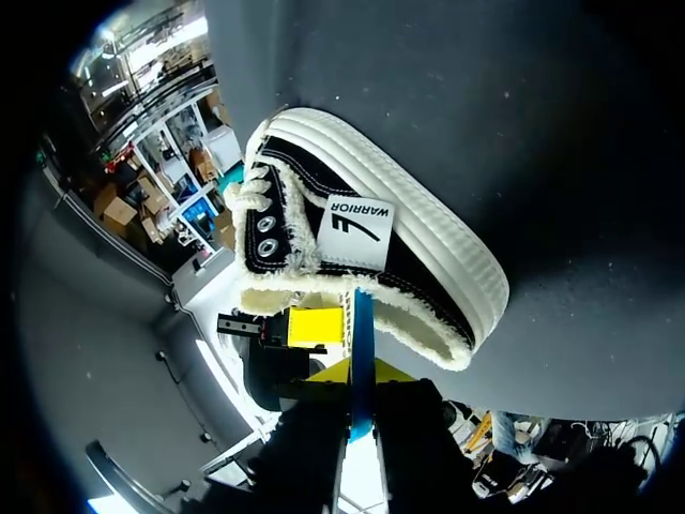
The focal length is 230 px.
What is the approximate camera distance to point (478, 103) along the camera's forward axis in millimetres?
59

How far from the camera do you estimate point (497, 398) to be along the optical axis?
0.195 m

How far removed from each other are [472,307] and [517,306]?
0.152 feet

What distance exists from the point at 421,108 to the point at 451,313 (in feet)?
0.315

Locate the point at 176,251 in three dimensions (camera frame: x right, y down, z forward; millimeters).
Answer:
(-2664, -320, 2506)

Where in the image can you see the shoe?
(374, 262)

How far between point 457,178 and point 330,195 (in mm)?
64

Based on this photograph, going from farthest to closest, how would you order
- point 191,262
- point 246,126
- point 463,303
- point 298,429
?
1. point 191,262
2. point 246,126
3. point 463,303
4. point 298,429

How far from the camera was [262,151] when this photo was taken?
5.45 inches

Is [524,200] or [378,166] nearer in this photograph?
[524,200]

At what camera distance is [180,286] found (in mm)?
2645

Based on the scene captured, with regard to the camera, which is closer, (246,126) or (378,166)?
(378,166)

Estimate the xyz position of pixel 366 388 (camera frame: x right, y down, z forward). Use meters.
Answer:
(0.004, 0.048, 0.086)

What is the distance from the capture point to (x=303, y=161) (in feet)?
0.407

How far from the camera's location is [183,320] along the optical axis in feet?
8.331

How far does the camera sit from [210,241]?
2.709 metres

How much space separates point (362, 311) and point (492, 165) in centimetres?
8.7

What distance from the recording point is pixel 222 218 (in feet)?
5.550
